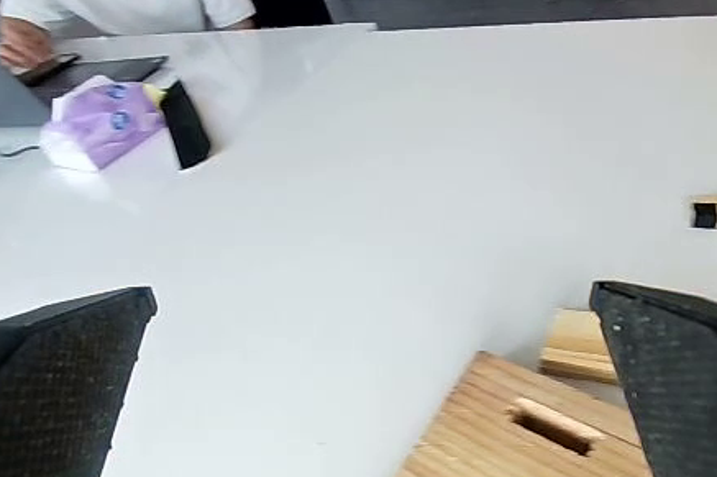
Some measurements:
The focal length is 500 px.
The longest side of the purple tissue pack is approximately 15.2 centimetres.
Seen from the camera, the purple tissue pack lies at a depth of 58.8 centimetres.
